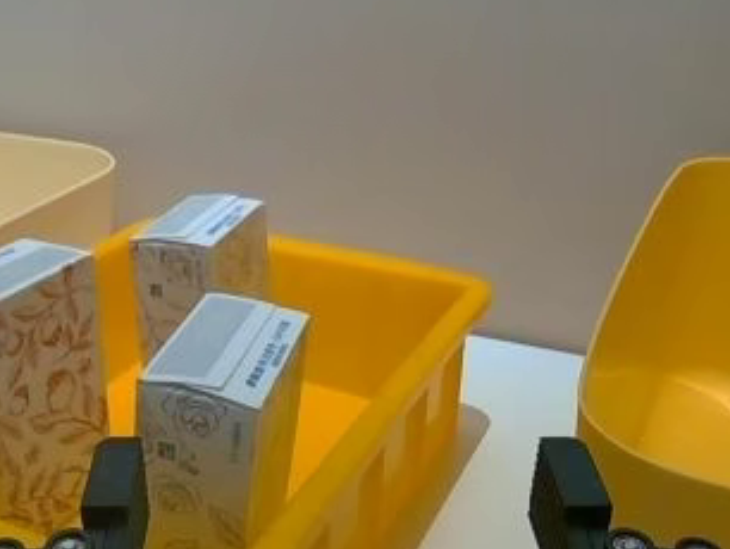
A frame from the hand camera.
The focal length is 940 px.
Prompt: distance camera the cartons at x=223, y=428
I need it in cm.
Response: 24.7 centimetres

Prompt: distance camera the surface at x=347, y=46
I need it in cm.
Response: 50.1 centimetres

Prompt: distance camera the surface at x=404, y=251
I need it in cm.
Response: 53.5 centimetres

Prompt: distance camera the surface at x=440, y=473
I need it in cm.
Response: 40.4 centimetres

Prompt: distance camera the surface at x=421, y=63
I need it in cm.
Response: 49.3 centimetres

Prompt: distance camera the surface at x=480, y=383
I need it in cm.
Response: 48.4 centimetres

Prompt: which of the surface at x=227, y=492 and the surface at x=592, y=218 does the camera see from farther away
Response: the surface at x=592, y=218

Prompt: How far is it from the surface at x=480, y=383 over to the surface at x=421, y=63 (cm)?
Response: 16.8 centimetres

